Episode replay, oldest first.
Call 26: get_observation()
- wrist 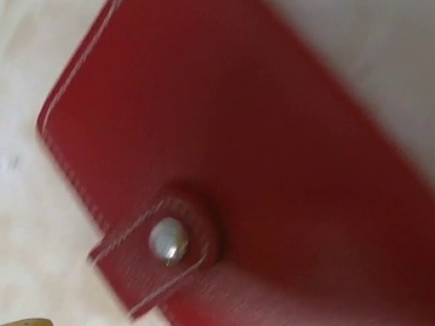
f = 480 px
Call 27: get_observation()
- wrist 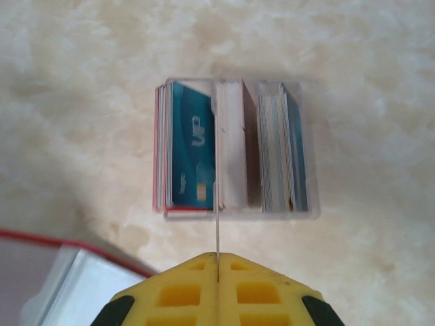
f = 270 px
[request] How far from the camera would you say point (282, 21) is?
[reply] 267mm.
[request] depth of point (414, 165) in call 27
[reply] 229mm.
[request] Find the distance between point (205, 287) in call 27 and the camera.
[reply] 68mm.
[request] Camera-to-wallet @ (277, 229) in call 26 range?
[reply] 110mm.
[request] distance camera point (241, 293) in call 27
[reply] 71mm.
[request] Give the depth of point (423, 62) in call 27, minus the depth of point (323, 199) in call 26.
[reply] 142mm.
